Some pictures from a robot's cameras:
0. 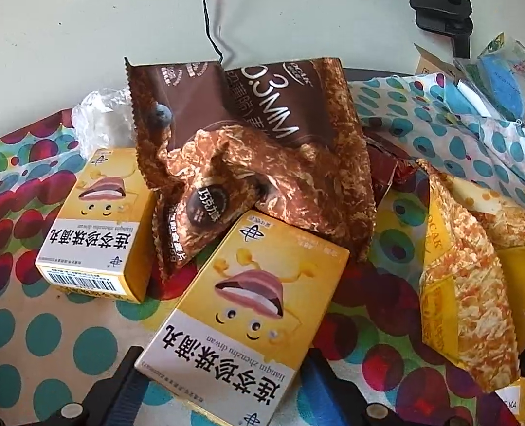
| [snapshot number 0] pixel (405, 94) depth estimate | 0.300 meters |
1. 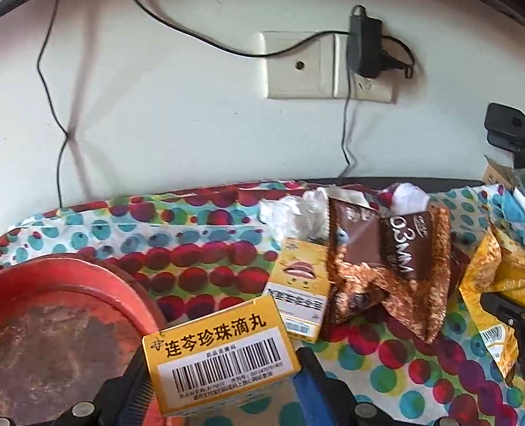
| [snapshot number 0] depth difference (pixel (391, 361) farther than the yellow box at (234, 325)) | 0.021 meters |
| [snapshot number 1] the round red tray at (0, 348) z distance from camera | 0.196 meters |
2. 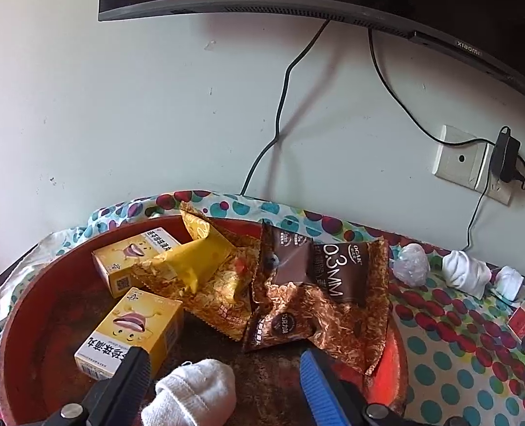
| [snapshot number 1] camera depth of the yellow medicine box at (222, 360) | 0.087 meters |
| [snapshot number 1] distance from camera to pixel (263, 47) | 0.278 meters |
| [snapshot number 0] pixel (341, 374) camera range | 0.115 meters |
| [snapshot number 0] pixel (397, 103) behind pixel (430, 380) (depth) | 0.167 meters |
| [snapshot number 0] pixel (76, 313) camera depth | 0.122 meters |
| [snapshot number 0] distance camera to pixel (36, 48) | 0.180 meters |
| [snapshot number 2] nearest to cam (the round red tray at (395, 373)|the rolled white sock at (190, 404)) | The rolled white sock |
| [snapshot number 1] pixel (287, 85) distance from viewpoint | 0.303 meters |
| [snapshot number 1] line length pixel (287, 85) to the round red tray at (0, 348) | 0.419 meters |
